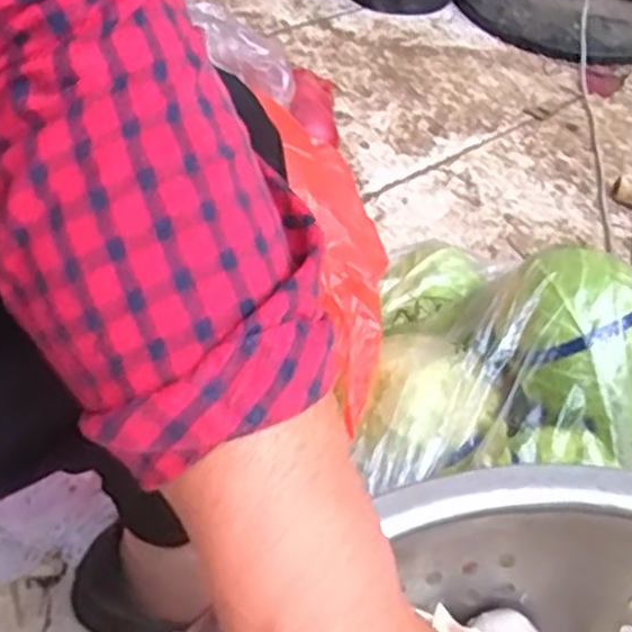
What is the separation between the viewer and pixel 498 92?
46.83 inches

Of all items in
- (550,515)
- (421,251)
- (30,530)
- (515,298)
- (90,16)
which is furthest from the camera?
(421,251)

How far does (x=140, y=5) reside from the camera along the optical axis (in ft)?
0.779

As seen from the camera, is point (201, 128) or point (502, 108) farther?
point (502, 108)

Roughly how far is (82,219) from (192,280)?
0.036 metres

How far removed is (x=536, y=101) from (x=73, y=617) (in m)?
0.911

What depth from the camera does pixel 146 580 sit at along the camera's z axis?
1.970ft

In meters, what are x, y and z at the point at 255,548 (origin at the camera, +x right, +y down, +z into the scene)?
(-0.016, 0.064, 0.238)

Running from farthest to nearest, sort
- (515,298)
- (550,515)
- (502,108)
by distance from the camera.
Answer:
(502,108) → (515,298) → (550,515)

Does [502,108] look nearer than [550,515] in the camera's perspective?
No

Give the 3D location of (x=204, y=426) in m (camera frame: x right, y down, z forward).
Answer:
(-0.031, 0.030, 0.234)

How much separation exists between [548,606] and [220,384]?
0.767 feet

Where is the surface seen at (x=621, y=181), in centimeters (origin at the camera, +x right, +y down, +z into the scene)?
(41.2, -18.0, 104.9)

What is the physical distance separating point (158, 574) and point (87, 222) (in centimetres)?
41.4

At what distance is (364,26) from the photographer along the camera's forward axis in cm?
127.6

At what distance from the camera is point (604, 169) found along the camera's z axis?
1078 mm

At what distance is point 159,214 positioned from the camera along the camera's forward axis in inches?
9.27

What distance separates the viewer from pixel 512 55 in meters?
1.248

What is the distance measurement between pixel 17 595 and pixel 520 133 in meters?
0.839

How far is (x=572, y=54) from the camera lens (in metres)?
1.239

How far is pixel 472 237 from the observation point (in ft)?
3.227

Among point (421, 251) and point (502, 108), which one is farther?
point (502, 108)

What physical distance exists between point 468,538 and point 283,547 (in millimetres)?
149
